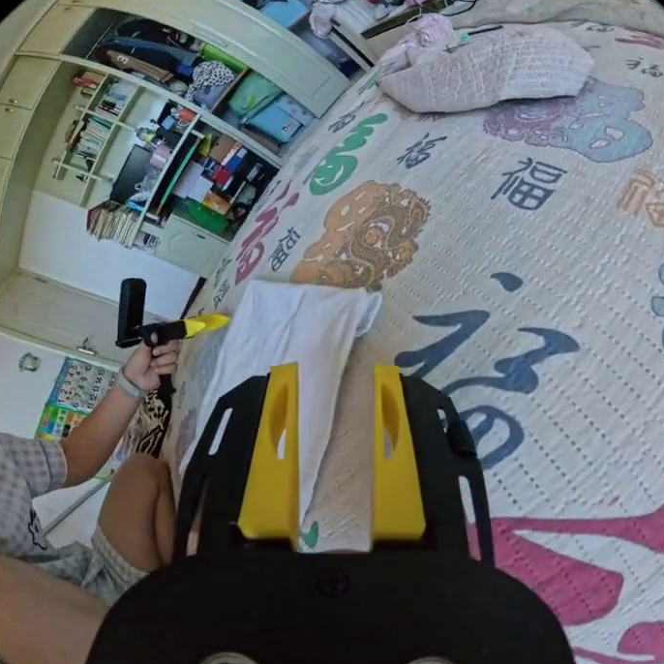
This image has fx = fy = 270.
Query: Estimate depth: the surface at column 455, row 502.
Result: 5.7 cm
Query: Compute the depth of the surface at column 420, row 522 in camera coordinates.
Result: 5.3 cm
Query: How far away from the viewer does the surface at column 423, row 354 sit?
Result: 15.8 cm
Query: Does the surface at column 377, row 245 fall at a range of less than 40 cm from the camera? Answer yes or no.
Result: yes
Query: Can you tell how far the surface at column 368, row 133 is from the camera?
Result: 33.3 cm
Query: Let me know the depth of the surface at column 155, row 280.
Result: 234.3 cm
